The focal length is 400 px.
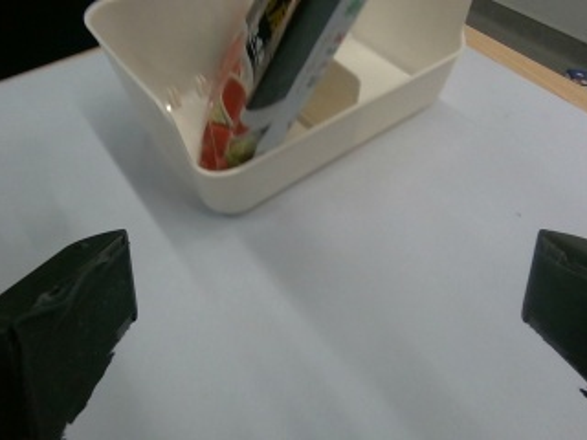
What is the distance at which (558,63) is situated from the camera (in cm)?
145.9

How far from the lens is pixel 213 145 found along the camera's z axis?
0.235m

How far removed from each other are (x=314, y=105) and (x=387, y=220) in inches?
4.04

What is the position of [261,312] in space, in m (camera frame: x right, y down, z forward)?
(-0.018, 0.052, 0.225)

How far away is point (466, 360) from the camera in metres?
0.207

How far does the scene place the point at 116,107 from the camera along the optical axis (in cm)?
32.5

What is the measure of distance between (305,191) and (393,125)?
0.092m

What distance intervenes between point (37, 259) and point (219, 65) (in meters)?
0.196

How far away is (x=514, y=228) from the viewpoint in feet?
0.833

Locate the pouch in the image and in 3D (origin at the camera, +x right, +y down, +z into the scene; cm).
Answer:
(272, 83), at (-1.0, -6.2, 18.0)

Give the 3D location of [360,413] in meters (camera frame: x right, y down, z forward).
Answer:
(0.033, 0.094, 0.193)

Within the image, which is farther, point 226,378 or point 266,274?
point 266,274

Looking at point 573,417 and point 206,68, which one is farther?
point 206,68

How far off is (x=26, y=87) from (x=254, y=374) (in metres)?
0.319

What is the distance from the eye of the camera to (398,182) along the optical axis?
27.6 centimetres

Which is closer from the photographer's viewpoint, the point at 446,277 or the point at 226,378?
the point at 226,378

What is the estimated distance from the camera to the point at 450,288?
9.06 inches

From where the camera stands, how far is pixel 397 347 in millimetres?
211
